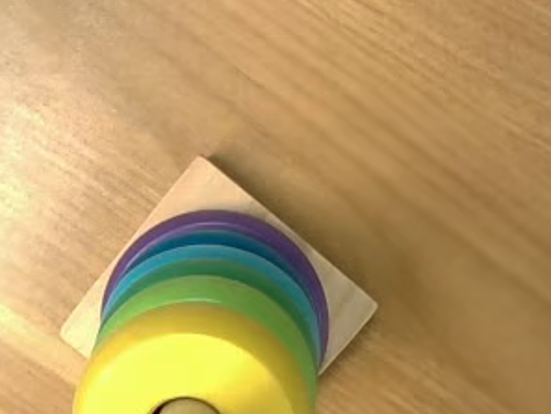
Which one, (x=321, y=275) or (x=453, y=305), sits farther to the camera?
(x=453, y=305)

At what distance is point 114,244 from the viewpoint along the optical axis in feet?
0.896

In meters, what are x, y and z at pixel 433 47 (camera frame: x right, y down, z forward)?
(0.055, -0.056, 0.273)

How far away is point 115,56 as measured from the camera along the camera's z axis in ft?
0.886

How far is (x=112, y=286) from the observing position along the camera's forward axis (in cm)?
22.8

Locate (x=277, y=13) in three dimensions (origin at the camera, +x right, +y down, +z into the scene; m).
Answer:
(0.000, -0.068, 0.271)

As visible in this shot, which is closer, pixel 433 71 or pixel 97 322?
pixel 97 322

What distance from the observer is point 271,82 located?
272 millimetres

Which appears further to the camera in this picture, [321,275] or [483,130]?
[483,130]

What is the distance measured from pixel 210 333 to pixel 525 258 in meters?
0.178

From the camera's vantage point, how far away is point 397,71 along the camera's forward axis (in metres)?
0.273

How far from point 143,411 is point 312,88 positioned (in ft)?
0.541

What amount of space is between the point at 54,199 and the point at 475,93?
0.159m

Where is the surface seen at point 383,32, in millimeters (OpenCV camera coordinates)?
(37, -61, 272)

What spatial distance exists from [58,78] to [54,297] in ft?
0.273

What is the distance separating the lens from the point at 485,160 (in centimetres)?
27.6

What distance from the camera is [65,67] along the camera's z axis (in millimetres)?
270

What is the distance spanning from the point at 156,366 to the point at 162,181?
0.146 m

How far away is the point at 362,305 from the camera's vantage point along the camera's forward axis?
0.258 meters

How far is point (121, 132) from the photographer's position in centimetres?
27.2

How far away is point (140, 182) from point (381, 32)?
4.03 inches
